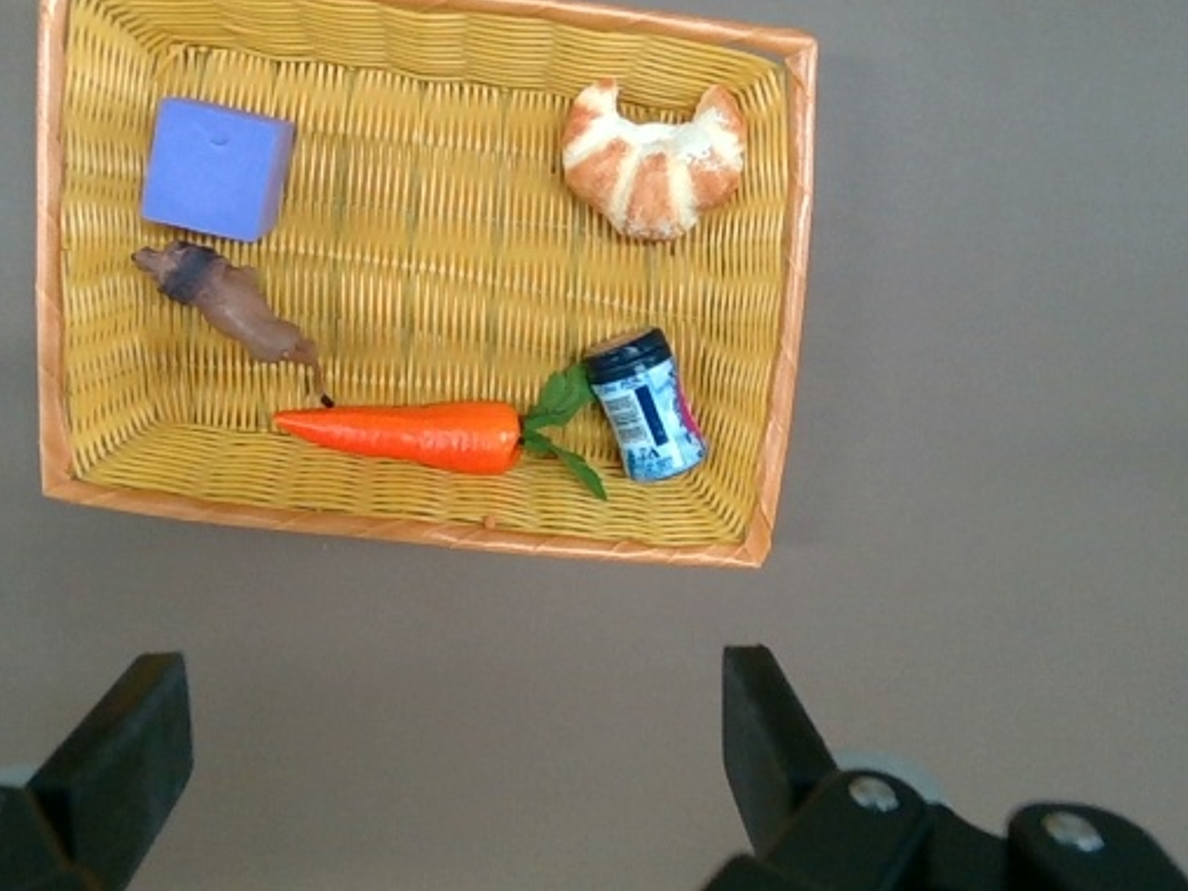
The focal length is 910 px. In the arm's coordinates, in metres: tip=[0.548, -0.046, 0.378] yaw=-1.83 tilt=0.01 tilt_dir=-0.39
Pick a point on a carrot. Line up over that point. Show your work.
Carrot: pixel (444, 434)
Spot straight below the gripper: (493, 367)
Gap right in the picture ~ -0.027 m
Gap up in the picture ~ -0.033 m
Picture right, in the arm's axes = (cos(yaw), sin(yaw)) = (cos(-1.83), sin(-1.83)) = (-0.256, -0.967)
Picture up, in the arm's axes = (-sin(yaw), cos(yaw)) = (0.967, -0.256)
Move = gap right * picture right + gap up * picture up = -0.027 * (-0.256, -0.967) + (-0.033) * (0.967, -0.256) = (-0.025, 0.035) m
Target = tip + move = (0.548, -0.046) + (-0.025, 0.035) = (0.523, -0.011) m
Length of the move = sqrt((-0.025)**2 + 0.035**2) = 0.043 m
Lined up before the move (within 0.02 m)? 0.043 >= 0.02, so no
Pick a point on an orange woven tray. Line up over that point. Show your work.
Orange woven tray: pixel (432, 252)
Spot straight below the gripper: (493, 367)
Gap right in the picture ~ -0.035 m
Gap up in the picture ~ 0.068 m
Picture right, in the arm's axes = (cos(yaw), sin(yaw)) = (cos(-1.83), sin(-1.83)) = (-0.256, -0.967)
Picture up, in the arm's axes = (-sin(yaw), cos(yaw)) = (0.967, -0.256)
Move = gap right * picture right + gap up * picture up = -0.035 * (-0.256, -0.967) + 0.068 * (0.967, -0.256) = (0.075, 0.016) m
Target = tip + move = (0.548, -0.046) + (0.075, 0.016) = (0.623, -0.030) m
Length of the move = sqrt(0.075**2 + 0.016**2) = 0.077 m
Lined up before the move (within 0.02 m)? 0.077 >= 0.02, so no
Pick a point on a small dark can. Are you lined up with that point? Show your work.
Small dark can: pixel (631, 369)
Spot straight below the gripper: (493, 367)
Gap right in the picture ~ 0.075 m
Gap up in the picture ~ 0.004 m
Picture right, in the arm's axes = (cos(yaw), sin(yaw)) = (cos(-1.83), sin(-1.83)) = (-0.256, -0.967)
Picture up, in the arm's axes = (-sin(yaw), cos(yaw)) = (0.967, -0.256)
Move = gap right * picture right + gap up * picture up = 0.075 * (-0.256, -0.967) + 0.004 * (0.967, -0.256) = (-0.015, -0.074) m
Target = tip + move = (0.548, -0.046) + (-0.015, -0.074) = (0.533, -0.120) m
Length of the move = sqrt((-0.015)**2 + (-0.074)**2) = 0.076 m
Lined up (within 0.02 m)? 0.076 >= 0.02, so no
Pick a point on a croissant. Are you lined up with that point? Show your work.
Croissant: pixel (650, 177)
Spot straight below the gripper: (493, 367)
Gap right in the picture ~ 0.084 m
Gap up in the picture ~ 0.107 m
Picture right, in the arm's axes = (cos(yaw), sin(yaw)) = (cos(-1.83), sin(-1.83)) = (-0.256, -0.967)
Picture up, in the arm's axes = (-sin(yaw), cos(yaw)) = (0.967, -0.256)
Move = gap right * picture right + gap up * picture up = 0.084 * (-0.256, -0.967) + 0.107 * (0.967, -0.256) = (0.082, -0.109) m
Target = tip + move = (0.548, -0.046) + (0.082, -0.109) = (0.630, -0.155) m
Length of the move = sqrt(0.082**2 + (-0.109)**2) = 0.136 m
Lined up (within 0.02 m)? 0.136 >= 0.02, so no
